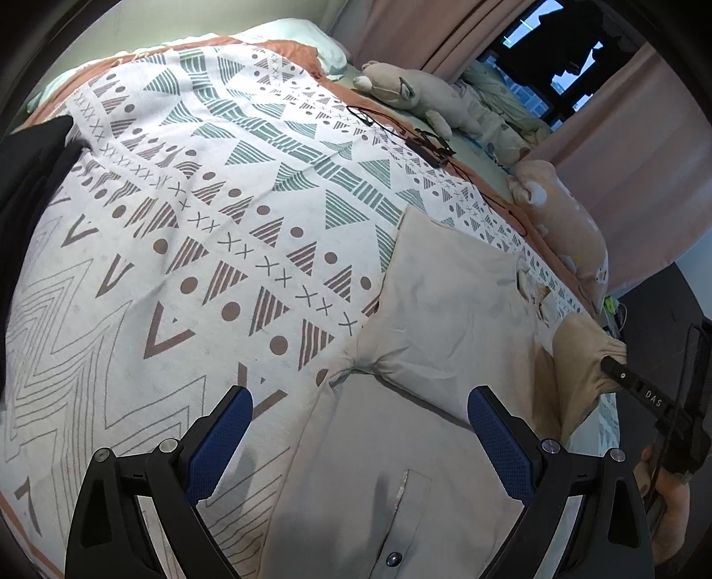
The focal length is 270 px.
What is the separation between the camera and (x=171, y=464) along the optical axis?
57 mm

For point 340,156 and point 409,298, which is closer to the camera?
point 409,298

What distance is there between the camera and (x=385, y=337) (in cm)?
24.2

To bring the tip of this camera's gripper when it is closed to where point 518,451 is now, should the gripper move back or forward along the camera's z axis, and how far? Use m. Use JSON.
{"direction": "back", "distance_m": 0.064}

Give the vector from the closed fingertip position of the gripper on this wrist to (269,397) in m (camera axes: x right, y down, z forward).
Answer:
(-0.063, 0.027, 0.051)

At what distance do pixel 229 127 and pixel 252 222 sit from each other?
0.743 ft

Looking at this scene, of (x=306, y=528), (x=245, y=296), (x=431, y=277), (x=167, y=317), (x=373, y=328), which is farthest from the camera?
(x=431, y=277)

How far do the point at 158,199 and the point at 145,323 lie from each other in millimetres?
131

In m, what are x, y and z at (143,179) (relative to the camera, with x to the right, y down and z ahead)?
(-0.240, -0.146, 0.209)

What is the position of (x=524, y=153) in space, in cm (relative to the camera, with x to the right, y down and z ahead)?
(92.3, -86.7, 112.3)

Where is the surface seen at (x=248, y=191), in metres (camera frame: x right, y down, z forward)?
(-0.125, -0.136, 0.277)

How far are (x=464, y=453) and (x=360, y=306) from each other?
0.626ft

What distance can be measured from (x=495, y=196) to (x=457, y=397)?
2.459ft

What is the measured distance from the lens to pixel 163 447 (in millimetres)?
63

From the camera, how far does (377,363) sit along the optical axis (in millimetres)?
231

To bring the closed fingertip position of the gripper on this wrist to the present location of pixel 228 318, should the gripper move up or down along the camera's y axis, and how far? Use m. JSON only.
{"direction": "up", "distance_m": 0.028}

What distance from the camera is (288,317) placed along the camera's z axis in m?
0.226

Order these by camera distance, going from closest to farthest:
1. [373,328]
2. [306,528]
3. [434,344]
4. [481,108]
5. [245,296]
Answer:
[306,528]
[245,296]
[373,328]
[434,344]
[481,108]

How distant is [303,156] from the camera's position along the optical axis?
1.188 ft

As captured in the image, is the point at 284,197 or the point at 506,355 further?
the point at 506,355

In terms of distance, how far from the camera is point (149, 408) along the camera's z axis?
13.1cm

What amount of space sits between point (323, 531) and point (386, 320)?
0.187 metres

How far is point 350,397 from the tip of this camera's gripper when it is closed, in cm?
9.5

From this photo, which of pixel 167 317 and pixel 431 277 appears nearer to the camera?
pixel 167 317

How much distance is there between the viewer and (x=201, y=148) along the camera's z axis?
270mm

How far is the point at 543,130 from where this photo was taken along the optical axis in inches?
44.08

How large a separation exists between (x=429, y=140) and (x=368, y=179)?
17.99 inches
